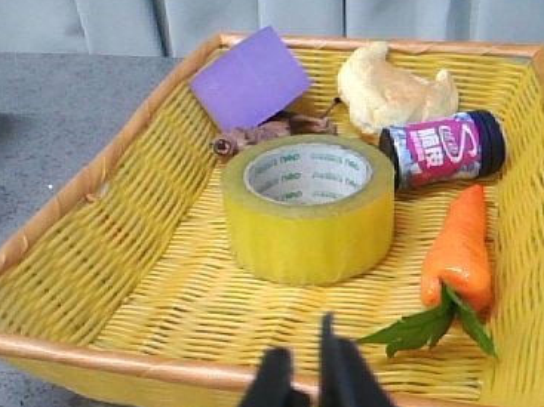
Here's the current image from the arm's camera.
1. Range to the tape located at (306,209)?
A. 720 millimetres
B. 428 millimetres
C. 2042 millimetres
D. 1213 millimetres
B.
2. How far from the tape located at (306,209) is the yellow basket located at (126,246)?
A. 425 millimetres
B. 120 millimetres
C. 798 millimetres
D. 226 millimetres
B.
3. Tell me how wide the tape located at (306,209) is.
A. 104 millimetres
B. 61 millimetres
A.
